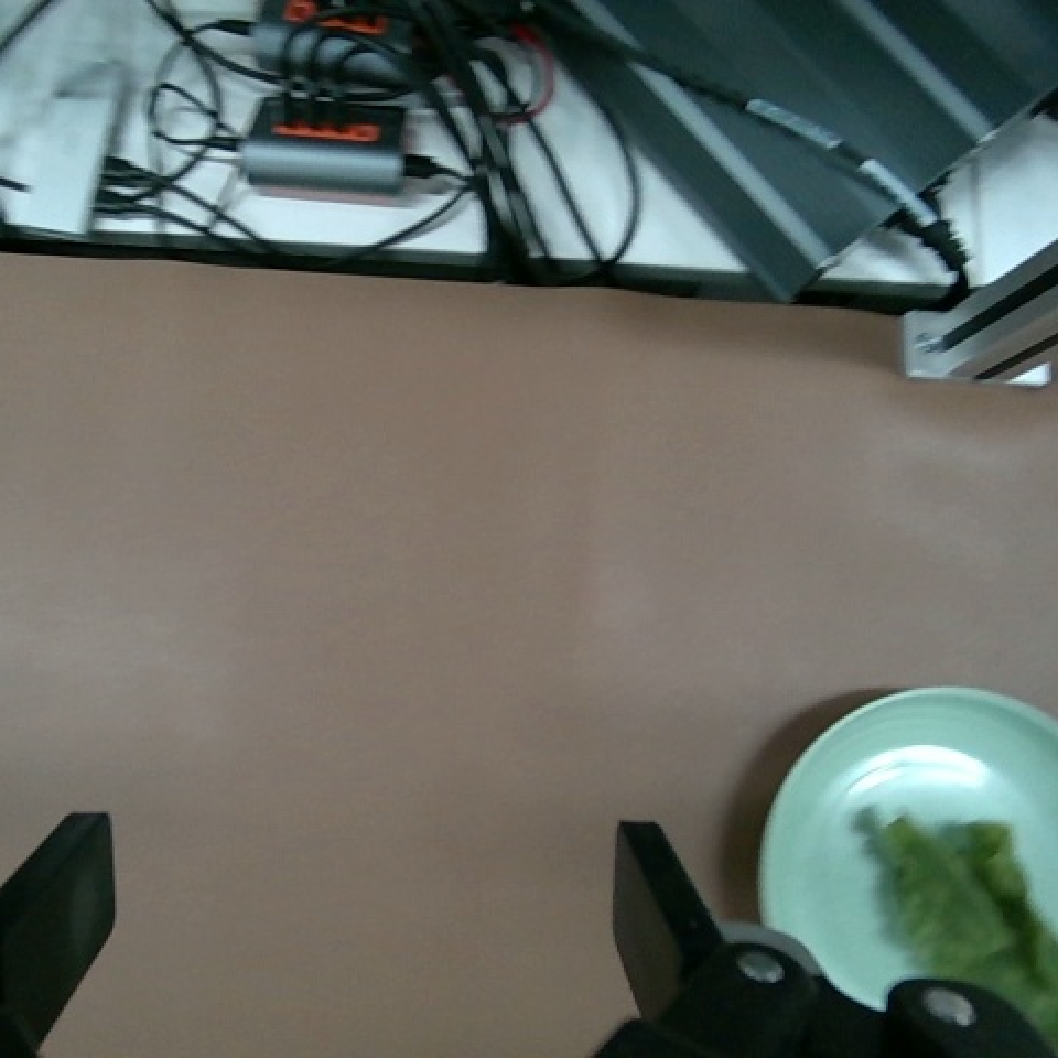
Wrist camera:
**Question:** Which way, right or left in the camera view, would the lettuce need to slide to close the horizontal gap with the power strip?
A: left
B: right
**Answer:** A

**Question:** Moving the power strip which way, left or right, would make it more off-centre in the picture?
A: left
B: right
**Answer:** A

